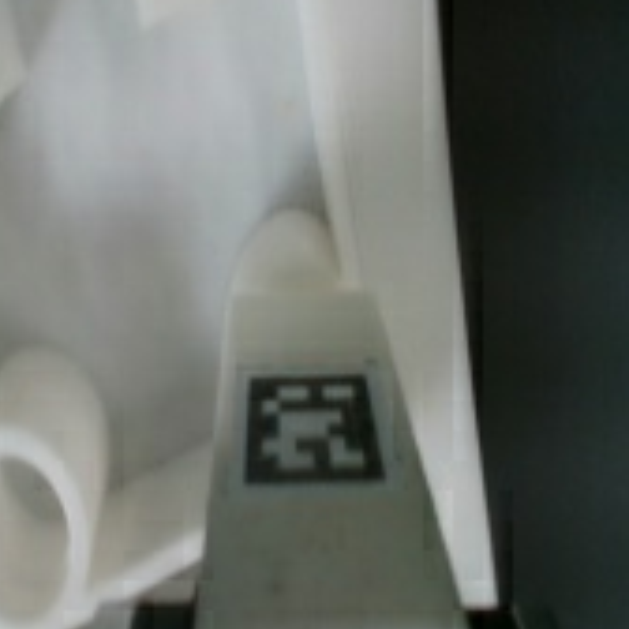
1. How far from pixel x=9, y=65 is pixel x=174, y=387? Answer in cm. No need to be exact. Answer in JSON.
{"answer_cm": 6}
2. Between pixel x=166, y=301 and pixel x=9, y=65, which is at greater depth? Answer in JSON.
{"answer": "pixel x=166, y=301"}
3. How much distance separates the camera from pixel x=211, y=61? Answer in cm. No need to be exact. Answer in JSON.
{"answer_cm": 14}
